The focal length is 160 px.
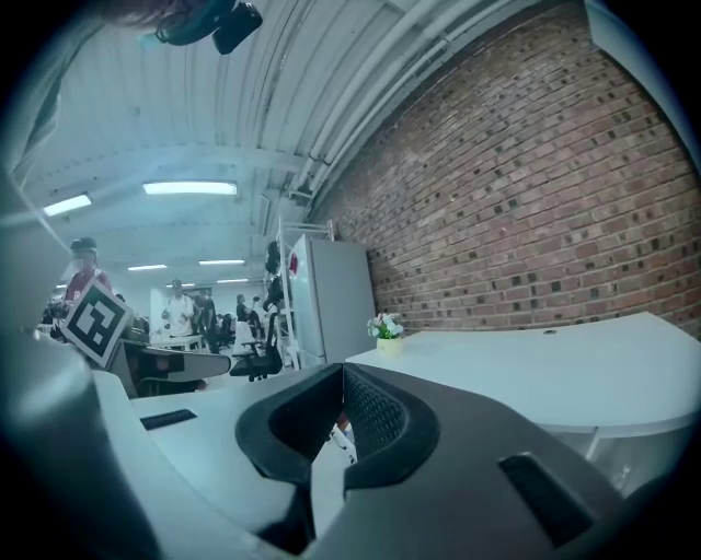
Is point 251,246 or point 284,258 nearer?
point 284,258

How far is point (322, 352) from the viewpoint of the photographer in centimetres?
103.7

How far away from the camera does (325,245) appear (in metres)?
1.19

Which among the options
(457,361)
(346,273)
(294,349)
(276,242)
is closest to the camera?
(457,361)

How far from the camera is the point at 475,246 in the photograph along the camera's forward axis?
72.3 cm

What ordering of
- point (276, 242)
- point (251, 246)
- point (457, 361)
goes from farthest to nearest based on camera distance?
point (251, 246) → point (276, 242) → point (457, 361)

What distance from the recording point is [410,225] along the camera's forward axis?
106.5 centimetres

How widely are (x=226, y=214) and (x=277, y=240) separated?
1.80 meters

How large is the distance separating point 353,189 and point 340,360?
158.0 centimetres

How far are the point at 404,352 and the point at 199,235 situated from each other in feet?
13.84

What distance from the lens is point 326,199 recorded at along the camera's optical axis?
2.07 m

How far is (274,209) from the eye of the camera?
2224 mm

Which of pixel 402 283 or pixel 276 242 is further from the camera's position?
pixel 276 242

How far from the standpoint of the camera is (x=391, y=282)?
125.0cm

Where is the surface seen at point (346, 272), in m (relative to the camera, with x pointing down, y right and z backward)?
(-0.062, -0.013, -1.244)

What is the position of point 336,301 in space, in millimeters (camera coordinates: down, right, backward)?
(144, -82, -1158)

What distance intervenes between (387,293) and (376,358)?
0.67m

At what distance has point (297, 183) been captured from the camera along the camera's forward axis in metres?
1.80

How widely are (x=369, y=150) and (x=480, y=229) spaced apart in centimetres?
124.5

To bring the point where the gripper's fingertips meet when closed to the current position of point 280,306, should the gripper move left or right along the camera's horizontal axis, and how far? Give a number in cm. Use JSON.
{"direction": "left", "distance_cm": 76.7}

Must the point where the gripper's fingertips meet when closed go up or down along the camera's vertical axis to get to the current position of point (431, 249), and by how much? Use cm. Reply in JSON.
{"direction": "up", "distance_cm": 24.7}

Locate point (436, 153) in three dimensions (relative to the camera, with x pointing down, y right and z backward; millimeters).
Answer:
(-803, 553, -811)

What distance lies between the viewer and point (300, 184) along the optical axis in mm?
1779

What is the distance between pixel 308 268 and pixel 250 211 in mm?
2394

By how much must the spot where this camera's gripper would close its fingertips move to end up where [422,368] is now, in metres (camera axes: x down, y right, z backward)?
(0.255, 0.268, -0.409)

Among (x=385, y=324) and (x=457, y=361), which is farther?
(x=385, y=324)

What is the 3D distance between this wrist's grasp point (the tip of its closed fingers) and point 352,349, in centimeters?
113.6
